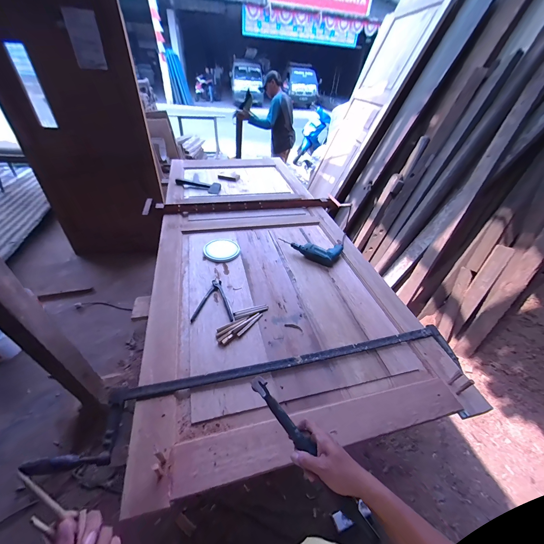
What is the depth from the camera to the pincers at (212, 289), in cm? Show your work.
Edges: (190, 319), (235, 319)
Actual size across the line of sight ≈ 17.8 cm
Apparent size = 235 − 190 = 45 px
Focal length ≈ 240 px
Depth = focal length × actual size ÷ apparent size = 240 × 17.8 ÷ 45 = 94.9 cm
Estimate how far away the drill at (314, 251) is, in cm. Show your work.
Edges: (278, 239), (343, 244)
Actual size across the line of sight ≈ 32.9 cm
Apparent size = √((343 − 278)² + (244 − 239)²) = 65 px
Depth = focal length × actual size ÷ apparent size = 240 × 32.9 ÷ 65 = 121.5 cm
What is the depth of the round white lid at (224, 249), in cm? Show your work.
Edges: (203, 250), (240, 250)
Actual size across the line of sight ≈ 18.1 cm
Apparent size = 240 − 203 = 37 px
Depth = focal length × actual size ÷ apparent size = 240 × 18.1 ÷ 37 = 117.4 cm
